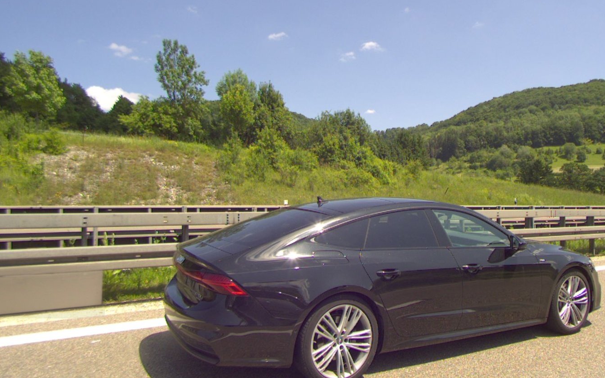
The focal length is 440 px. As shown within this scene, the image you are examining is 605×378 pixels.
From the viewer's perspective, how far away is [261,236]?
339 cm

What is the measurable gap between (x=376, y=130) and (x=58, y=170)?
5445 cm

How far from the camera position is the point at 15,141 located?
27.7 meters

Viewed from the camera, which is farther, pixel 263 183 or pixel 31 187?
pixel 263 183

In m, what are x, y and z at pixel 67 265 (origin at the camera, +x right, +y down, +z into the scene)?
(-2.90, 0.92, 5.76)

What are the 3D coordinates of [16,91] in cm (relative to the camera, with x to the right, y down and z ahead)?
(-2035, -669, 3339)

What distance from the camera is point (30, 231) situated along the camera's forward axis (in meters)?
7.26

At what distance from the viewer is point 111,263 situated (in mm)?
5998

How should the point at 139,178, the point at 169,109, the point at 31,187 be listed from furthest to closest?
1. the point at 169,109
2. the point at 139,178
3. the point at 31,187

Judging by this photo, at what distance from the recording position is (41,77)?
33.5 meters

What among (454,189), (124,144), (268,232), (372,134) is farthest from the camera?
(372,134)

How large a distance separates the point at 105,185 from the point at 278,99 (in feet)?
98.2

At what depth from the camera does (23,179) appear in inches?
1033

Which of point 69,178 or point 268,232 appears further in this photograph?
point 69,178

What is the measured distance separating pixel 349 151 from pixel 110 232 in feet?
112

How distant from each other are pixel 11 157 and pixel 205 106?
28.2 m

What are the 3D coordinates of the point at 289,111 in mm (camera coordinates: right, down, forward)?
(-1568, -9352, 56048)

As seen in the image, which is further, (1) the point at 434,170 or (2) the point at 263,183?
(1) the point at 434,170

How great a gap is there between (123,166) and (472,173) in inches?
1332

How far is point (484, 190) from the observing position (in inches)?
1648

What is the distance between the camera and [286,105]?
55499mm

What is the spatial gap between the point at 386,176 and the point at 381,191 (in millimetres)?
3457

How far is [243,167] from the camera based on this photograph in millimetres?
34886
